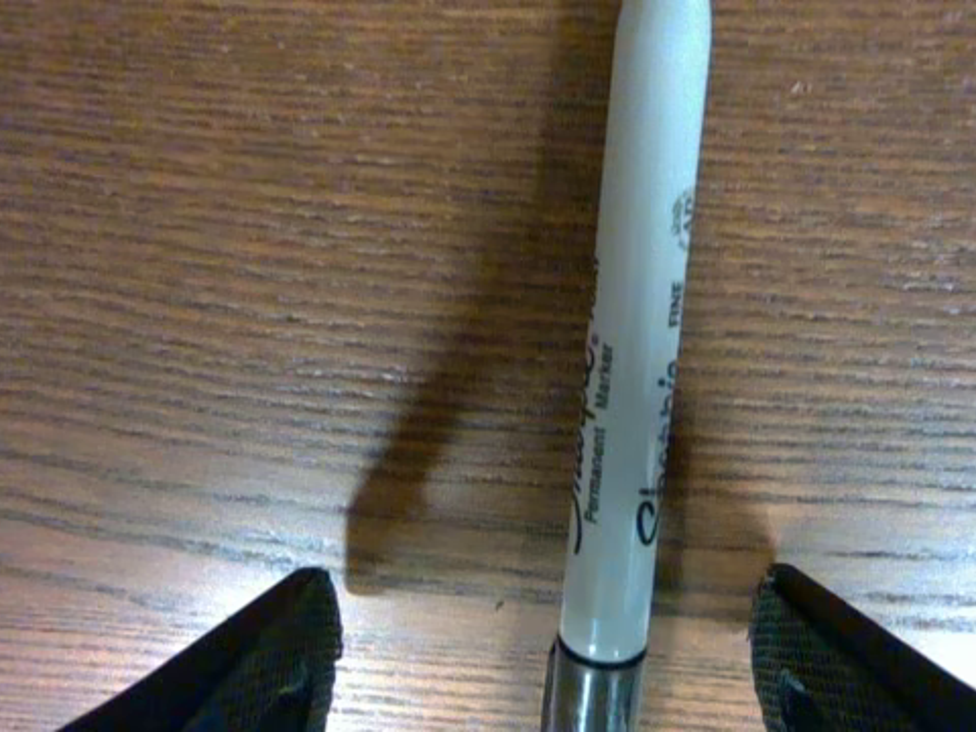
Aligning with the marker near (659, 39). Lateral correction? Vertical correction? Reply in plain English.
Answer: Aligning the claw with the marker in the end effector's frame takes 13 mm to the right and 73 mm up.
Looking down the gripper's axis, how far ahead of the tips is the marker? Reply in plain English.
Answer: The approach depth from the fingertips to the marker is about 12 mm.
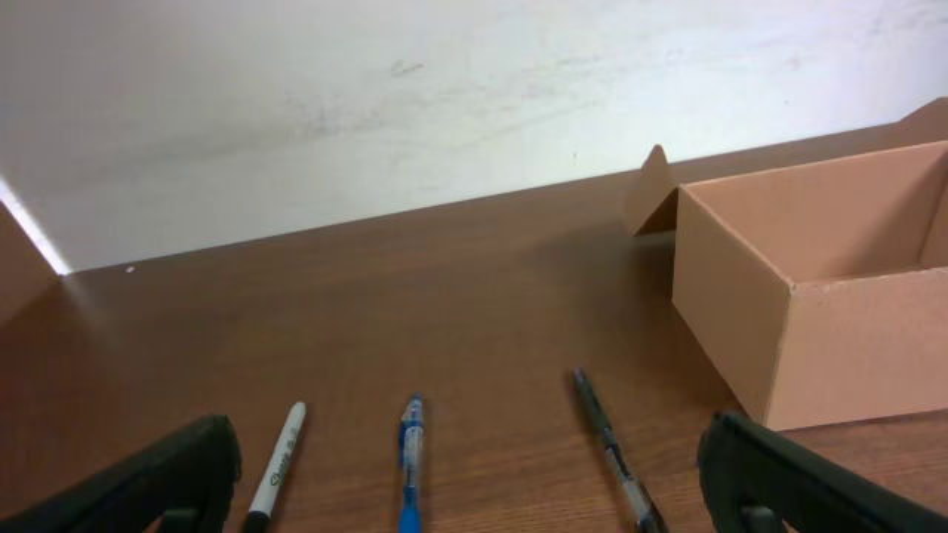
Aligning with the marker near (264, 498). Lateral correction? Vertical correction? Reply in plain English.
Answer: Aligning the claw with the marker near (264, 498) in the end effector's frame takes 122 mm to the left and 170 mm down.
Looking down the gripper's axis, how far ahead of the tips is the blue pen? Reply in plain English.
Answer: The approach depth from the fingertips to the blue pen is about 160 mm.
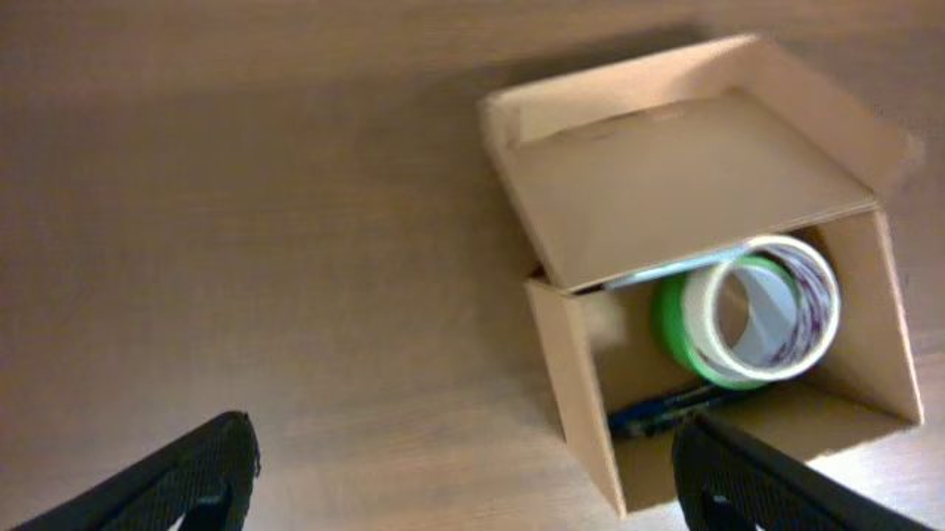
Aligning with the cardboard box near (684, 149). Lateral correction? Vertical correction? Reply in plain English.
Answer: Aligning the claw with the cardboard box in the end effector's frame takes 138 mm to the right and 4 mm up.
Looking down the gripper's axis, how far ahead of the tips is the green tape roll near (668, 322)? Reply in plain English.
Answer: The approach depth from the fingertips to the green tape roll near (668, 322) is about 209 mm.
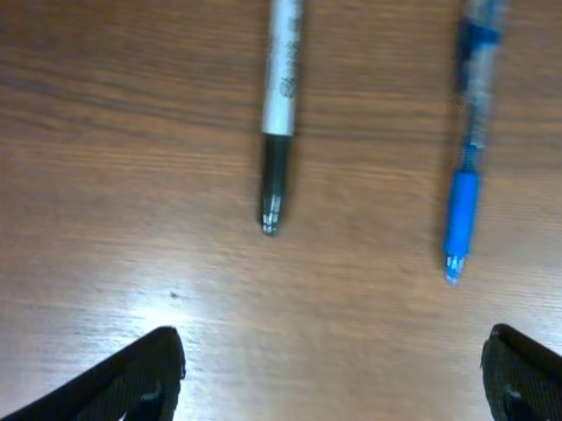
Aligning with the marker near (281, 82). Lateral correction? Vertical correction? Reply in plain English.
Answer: Aligning the claw with the marker near (281, 82) in the end effector's frame takes 25 mm to the left and 49 mm up.
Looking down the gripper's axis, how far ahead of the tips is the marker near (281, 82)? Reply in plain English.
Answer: The approach depth from the fingertips to the marker near (281, 82) is about 110 mm.
